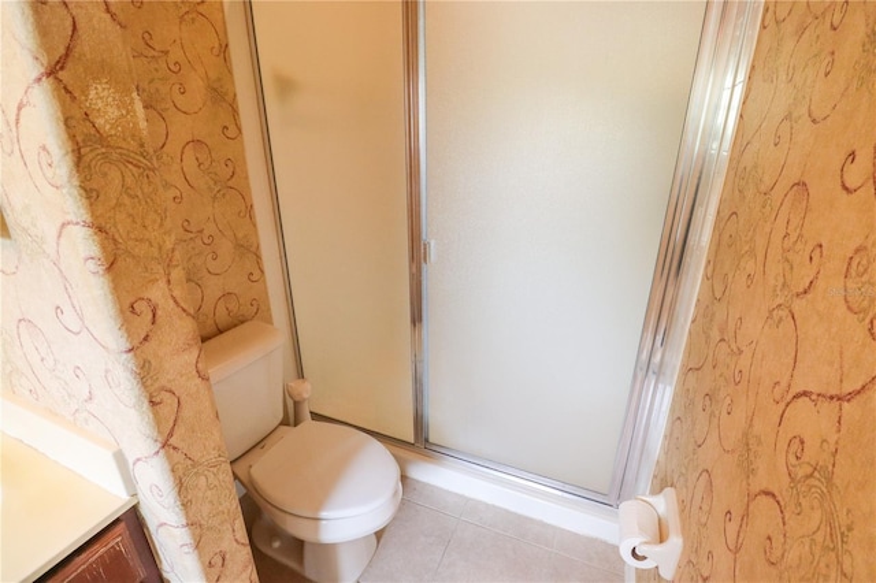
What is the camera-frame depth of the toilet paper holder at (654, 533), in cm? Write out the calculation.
Opposite edges: (669, 487), (669, 581)
Real span parallel to the image plane ≈ 17.9 cm
Span in pixels = 581 − 487 = 94 px
Focal length ≈ 400 px
Depth = focal length × real span ÷ span in pixels = 400 × 17.9 ÷ 94 = 76.2 cm
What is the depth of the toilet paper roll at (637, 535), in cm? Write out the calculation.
Opposite edges: (638, 498), (639, 568)
Real span parallel to the image plane ≈ 13.7 cm
Span in pixels = √((639 − 638)² + (568 − 498)²) = 70 px
Depth = focal length × real span ÷ span in pixels = 400 × 13.7 ÷ 70 = 78.3 cm
